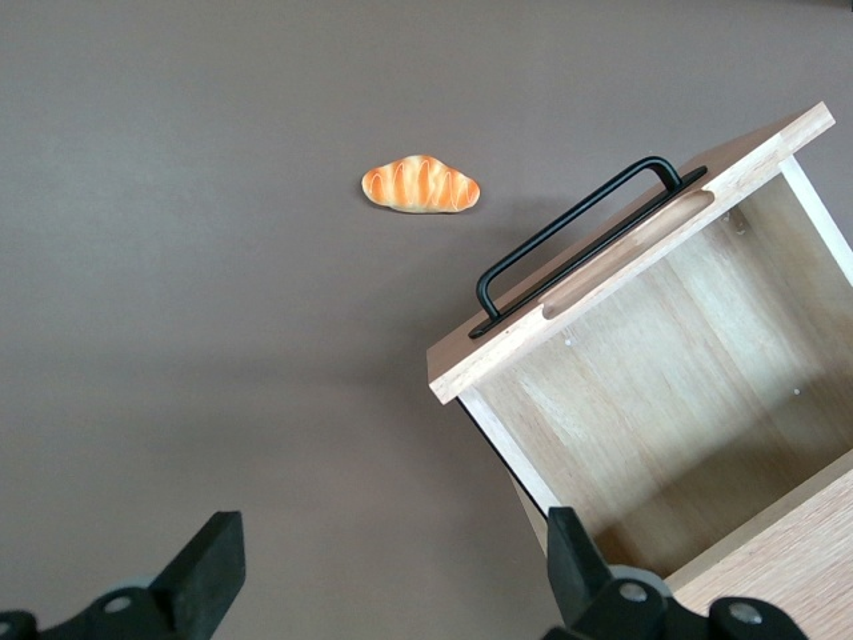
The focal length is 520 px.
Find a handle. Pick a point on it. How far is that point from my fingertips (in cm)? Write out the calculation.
Where the fingertips would meet: at (391, 493), depth ≈ 16.3 cm
Handle: at (673, 183), depth ≈ 36.2 cm
Ahead = object depth − fingertip depth = 36.2 − 16.3 = 19.9 cm
Right of the fingertips ≈ 18.4 cm
Down from the fingertips ≈ -15.4 cm
Distance = √(ahead² + right² + down²) = √(19.9² + 18.4² + (-15.4)²) = 31.2 cm
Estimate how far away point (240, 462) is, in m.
0.637
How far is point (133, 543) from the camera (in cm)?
64.3
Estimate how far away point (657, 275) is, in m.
0.425
